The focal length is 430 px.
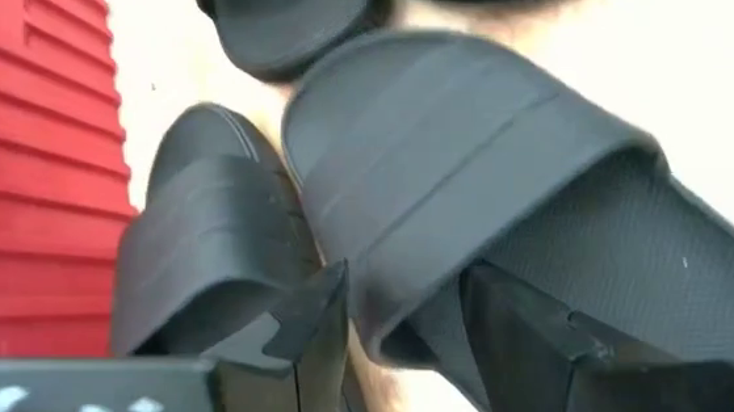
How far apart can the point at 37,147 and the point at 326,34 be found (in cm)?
18.1

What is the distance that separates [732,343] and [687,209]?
3.8 centimetres

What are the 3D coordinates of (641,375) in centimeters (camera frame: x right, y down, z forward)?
(3.0, 1.9, 4.6)

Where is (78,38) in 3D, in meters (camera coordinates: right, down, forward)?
(-0.212, -0.123, 0.309)

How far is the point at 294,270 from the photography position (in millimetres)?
179

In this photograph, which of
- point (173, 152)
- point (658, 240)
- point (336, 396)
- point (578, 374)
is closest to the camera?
point (578, 374)

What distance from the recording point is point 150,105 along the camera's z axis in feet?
0.975

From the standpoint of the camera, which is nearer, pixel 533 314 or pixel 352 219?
pixel 533 314

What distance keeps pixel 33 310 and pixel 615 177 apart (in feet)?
0.832

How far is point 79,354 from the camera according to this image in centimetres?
21.4

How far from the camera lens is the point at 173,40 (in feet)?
0.970

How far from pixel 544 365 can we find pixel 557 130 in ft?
0.214

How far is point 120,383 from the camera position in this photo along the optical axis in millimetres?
34

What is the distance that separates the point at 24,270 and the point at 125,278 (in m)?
0.059

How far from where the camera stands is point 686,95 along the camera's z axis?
13.8cm

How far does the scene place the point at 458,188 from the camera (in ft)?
0.380

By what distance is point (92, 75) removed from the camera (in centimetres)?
30.7

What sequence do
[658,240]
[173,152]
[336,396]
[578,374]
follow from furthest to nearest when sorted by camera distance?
1. [173,152]
2. [658,240]
3. [336,396]
4. [578,374]

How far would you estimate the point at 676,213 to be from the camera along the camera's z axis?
0.410 feet

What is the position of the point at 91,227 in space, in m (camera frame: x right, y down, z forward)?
(-0.164, 0.013, 0.252)

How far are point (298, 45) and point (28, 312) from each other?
0.181 m

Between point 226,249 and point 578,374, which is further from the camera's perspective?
point 226,249

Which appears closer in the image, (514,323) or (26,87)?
(514,323)
